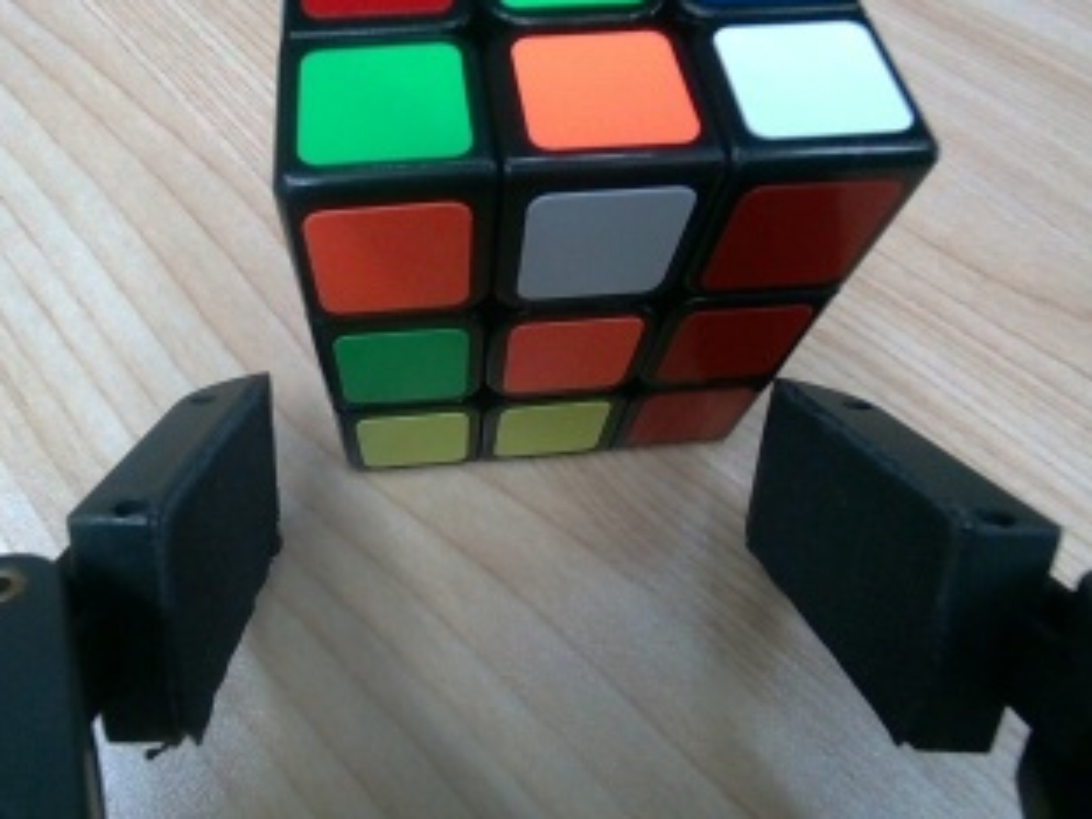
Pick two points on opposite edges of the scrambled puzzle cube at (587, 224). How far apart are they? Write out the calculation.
Physical span ≈ 5.0 cm
Endpoints: (285, 224), (887, 224)
Span in pixels = 887 − 285 = 602 px
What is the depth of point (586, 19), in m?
0.063
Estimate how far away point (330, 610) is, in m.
0.100
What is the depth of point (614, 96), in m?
0.059
